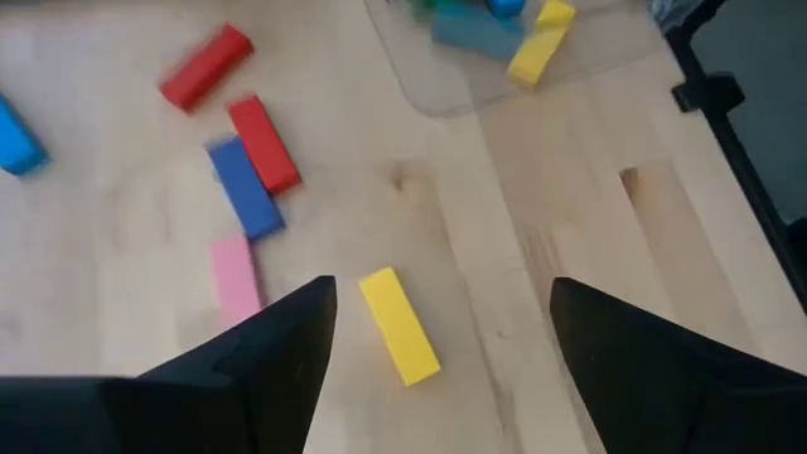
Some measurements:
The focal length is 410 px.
Question: Is the yellow bar at (400, 327) leftward or rightward of the gripper? Answer in JSON.
Answer: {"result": "left"}

Question: For alignment with the yellow bar at (400, 327), how much vertical motion in the tool frame does the gripper need in m? Answer in JSON. Use signs: + is down.
Answer: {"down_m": 0.09}

Question: Estimate the camera's range to the yellow bar at (400, 327). (in m) Answer in JSON.
Answer: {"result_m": 0.26}

